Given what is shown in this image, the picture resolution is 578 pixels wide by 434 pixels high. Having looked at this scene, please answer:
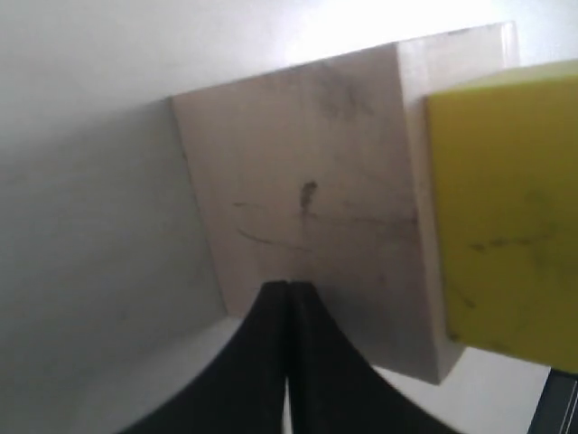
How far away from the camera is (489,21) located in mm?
355

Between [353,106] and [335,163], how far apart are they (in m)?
0.014

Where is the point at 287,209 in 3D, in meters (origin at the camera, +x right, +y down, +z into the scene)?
(0.000, 0.003, 0.117)

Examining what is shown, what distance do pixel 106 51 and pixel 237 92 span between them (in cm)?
4.1

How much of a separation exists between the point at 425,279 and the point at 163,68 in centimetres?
10.0

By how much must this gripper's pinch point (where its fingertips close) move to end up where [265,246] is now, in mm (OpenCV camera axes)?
(-8, -18, 8)

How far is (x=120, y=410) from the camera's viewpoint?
0.131 metres

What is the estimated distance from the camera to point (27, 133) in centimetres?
11.2

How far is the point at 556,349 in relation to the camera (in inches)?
3.59

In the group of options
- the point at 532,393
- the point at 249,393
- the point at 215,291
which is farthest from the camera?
the point at 532,393

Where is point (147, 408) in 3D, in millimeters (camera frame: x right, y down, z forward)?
(-43, 64, 137)

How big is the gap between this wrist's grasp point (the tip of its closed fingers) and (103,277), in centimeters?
5.5

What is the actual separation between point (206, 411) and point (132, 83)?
10.1 centimetres

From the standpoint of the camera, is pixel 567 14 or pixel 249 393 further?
pixel 567 14

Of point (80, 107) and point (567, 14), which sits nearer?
point (80, 107)

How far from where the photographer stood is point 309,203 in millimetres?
111

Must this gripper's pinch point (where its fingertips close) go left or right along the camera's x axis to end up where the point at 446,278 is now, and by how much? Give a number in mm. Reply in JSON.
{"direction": "right", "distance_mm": 34}

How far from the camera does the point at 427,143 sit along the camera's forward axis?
9.5 centimetres

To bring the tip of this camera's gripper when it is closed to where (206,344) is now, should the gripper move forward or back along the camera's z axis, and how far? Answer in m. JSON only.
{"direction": "forward", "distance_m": 0.033}

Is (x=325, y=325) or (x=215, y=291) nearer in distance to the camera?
(x=325, y=325)

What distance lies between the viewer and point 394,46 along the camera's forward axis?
0.086 m

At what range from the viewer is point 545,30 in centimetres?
48.1

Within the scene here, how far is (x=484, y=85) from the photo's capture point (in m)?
0.088

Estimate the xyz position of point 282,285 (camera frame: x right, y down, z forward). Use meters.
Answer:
(-0.001, 0.022, 0.112)

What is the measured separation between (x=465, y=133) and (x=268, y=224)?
0.057 m

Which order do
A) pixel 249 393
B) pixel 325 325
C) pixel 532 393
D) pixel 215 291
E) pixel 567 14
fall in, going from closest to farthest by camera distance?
pixel 249 393
pixel 325 325
pixel 215 291
pixel 532 393
pixel 567 14
